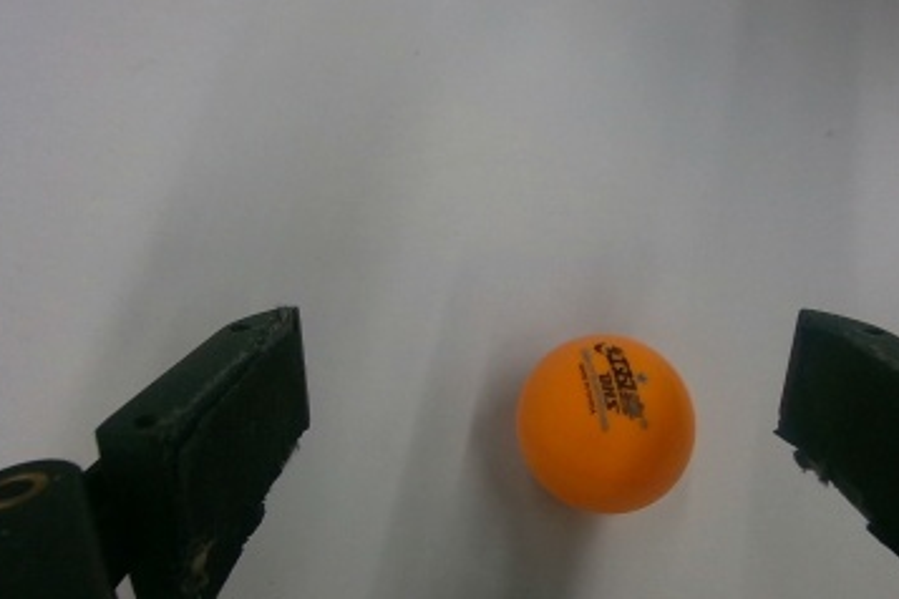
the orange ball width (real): 37 mm
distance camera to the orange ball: 109 mm
